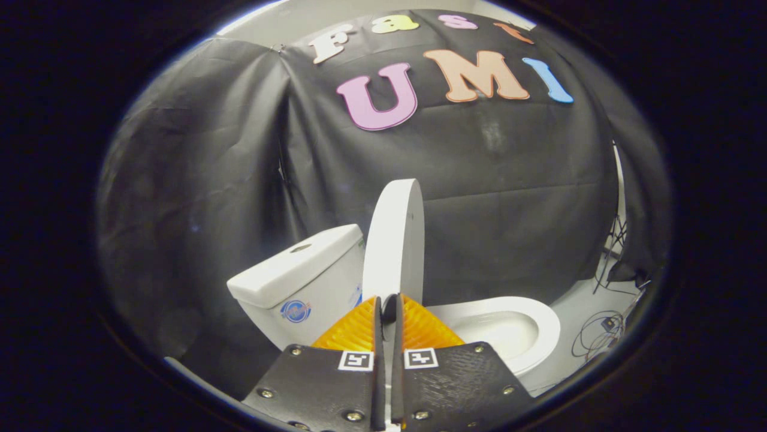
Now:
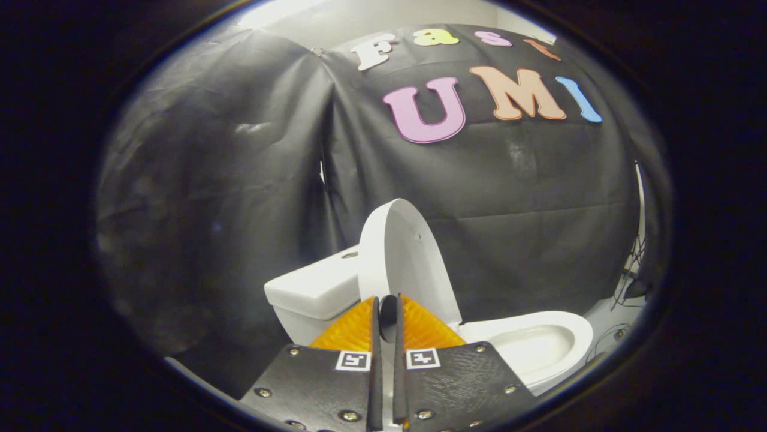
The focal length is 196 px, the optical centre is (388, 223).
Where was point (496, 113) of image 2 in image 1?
[449, 95]
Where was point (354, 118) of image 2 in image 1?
[310, 111]
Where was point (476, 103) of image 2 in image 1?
[429, 87]
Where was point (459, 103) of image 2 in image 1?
[411, 88]
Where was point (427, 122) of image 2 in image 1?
[379, 109]
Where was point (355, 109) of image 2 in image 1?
[311, 102]
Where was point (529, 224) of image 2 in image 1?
[487, 206]
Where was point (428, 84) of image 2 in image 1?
[380, 71]
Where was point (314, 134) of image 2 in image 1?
[269, 132]
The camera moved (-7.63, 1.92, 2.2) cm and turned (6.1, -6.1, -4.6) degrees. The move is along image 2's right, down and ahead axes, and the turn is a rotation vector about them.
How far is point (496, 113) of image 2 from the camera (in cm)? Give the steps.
Match in image 1: (449, 95)
Lens distortion: too large to triangulate
Estimated depth ≈ 51.6 cm
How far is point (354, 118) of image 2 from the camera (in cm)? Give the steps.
Match in image 1: (310, 111)
Lens distortion: too large to triangulate
Estimated depth ≈ 72.7 cm
